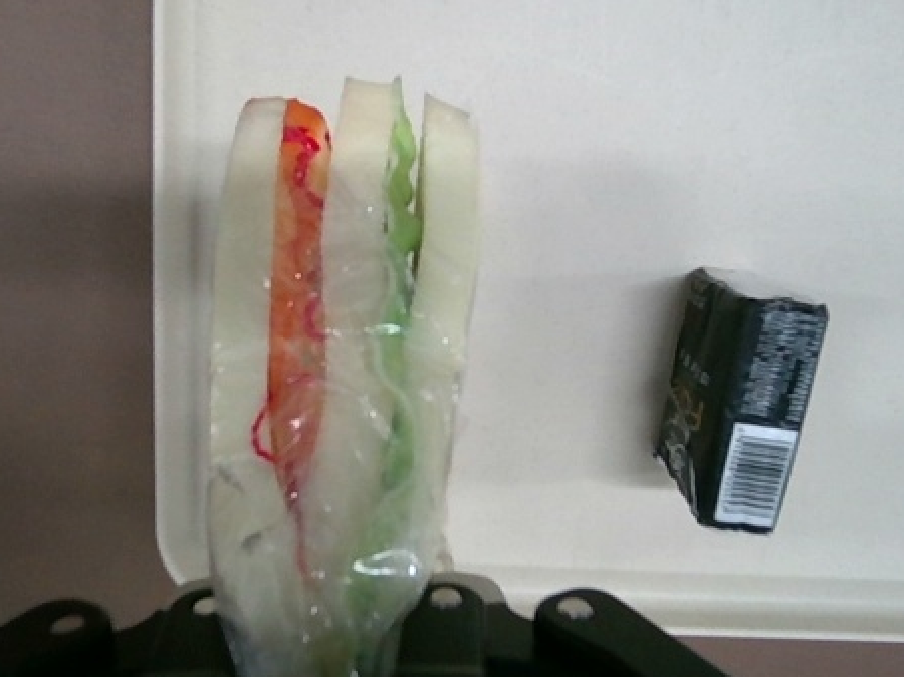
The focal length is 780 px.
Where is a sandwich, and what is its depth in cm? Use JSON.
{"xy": [334, 374], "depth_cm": 13.2}
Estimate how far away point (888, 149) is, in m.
0.27
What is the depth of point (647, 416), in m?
0.29
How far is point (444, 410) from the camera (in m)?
0.13
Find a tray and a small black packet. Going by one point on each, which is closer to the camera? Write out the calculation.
Tray: at (806, 33), depth ≈ 26.5 cm
Small black packet: at (740, 398), depth ≈ 23.3 cm
Depths: 23.3 < 26.5
Answer: small black packet
